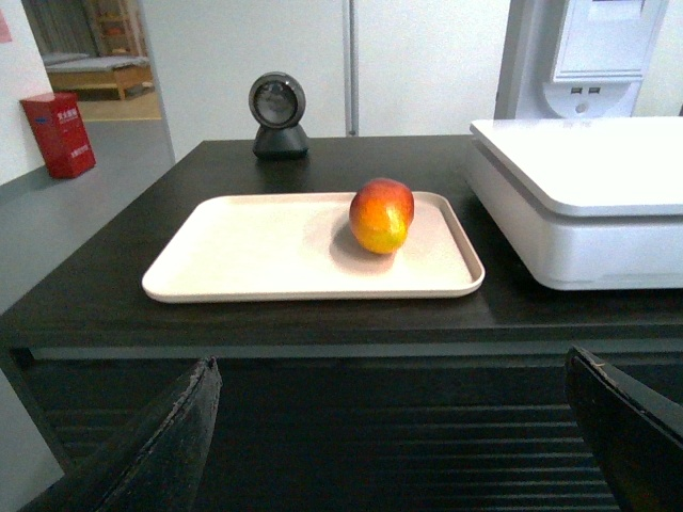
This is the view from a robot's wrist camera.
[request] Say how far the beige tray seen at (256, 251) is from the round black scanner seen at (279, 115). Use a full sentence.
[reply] The direct distance between the beige tray seen at (256, 251) and the round black scanner seen at (279, 115) works out to 35.4 cm.
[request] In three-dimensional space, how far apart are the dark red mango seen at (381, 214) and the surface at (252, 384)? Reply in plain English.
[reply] Straight-line distance, the dark red mango seen at (381, 214) to the surface at (252, 384): 18.6 cm.
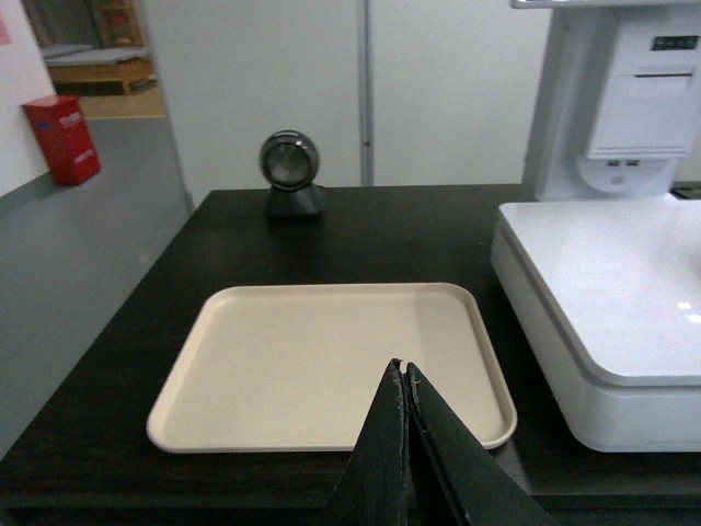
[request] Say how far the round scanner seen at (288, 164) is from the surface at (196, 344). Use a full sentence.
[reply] The direct distance between the round scanner seen at (288, 164) and the surface at (196, 344) works out to 33.1 cm.
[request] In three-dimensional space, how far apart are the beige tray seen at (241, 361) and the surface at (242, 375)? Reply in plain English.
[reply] Straight-line distance, the beige tray seen at (241, 361) to the surface at (242, 375): 2.0 cm.
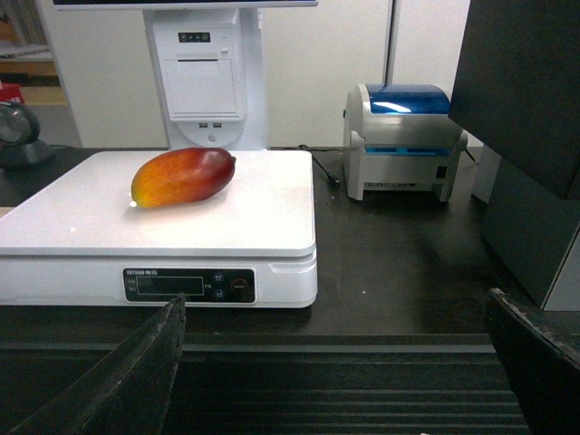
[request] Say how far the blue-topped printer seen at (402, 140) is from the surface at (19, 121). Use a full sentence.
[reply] The direct distance between the blue-topped printer seen at (402, 140) and the surface at (19, 121) works out to 76.1 cm.
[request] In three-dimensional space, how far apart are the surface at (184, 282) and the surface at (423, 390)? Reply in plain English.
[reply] Straight-line distance, the surface at (184, 282) to the surface at (423, 390): 29.1 cm.
